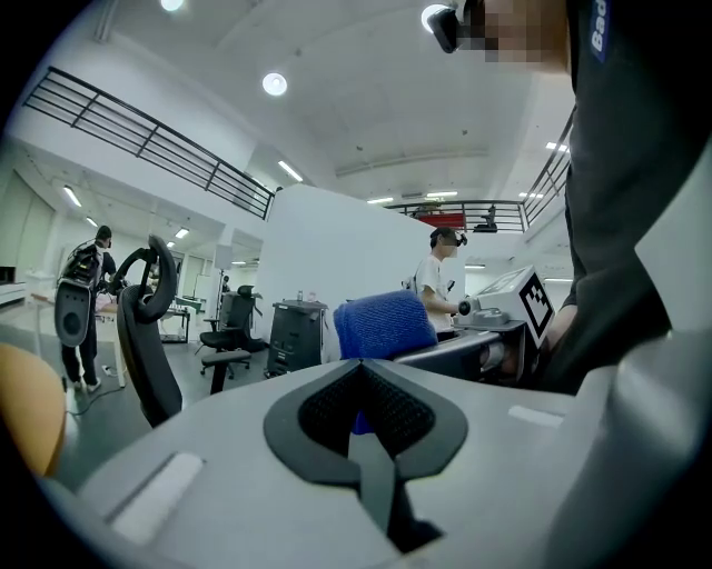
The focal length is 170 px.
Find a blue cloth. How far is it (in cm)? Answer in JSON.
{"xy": [383, 326], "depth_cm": 13.7}
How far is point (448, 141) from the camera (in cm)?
373.0
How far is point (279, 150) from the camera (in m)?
3.730
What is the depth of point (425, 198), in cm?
609.3
